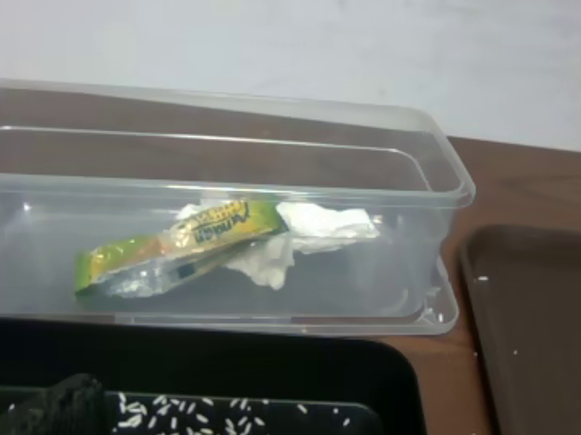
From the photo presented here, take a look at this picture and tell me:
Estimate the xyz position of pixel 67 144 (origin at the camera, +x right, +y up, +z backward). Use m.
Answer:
(-0.157, 0.052, -0.392)

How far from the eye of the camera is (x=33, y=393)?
0.288 metres

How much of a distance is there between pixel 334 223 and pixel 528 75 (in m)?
0.378

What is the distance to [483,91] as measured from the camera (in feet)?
1.838

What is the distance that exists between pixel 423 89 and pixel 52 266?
41.9 cm

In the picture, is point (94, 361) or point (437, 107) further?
point (437, 107)

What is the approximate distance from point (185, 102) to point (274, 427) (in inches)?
8.90

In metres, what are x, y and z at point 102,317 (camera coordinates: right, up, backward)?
(-0.111, -0.060, -0.327)

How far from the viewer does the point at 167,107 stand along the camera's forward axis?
0.379 m

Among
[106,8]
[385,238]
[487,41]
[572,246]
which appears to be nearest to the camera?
[385,238]

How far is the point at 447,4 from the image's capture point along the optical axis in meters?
0.519

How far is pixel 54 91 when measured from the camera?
373mm

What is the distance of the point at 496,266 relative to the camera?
39.4cm

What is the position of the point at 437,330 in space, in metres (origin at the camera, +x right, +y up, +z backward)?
(0.095, -0.073, -0.332)

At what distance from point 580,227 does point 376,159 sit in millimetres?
210

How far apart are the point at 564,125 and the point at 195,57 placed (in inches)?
16.54

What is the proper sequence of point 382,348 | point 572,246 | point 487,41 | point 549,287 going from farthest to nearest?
1. point 487,41
2. point 572,246
3. point 549,287
4. point 382,348

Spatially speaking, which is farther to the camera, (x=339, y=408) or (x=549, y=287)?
(x=549, y=287)

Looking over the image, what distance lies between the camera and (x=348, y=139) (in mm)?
390

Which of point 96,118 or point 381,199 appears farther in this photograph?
point 96,118

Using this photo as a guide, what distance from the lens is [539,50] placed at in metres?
0.528

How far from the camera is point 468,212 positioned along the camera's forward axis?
17.99 inches

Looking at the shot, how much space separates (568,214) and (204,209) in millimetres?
358
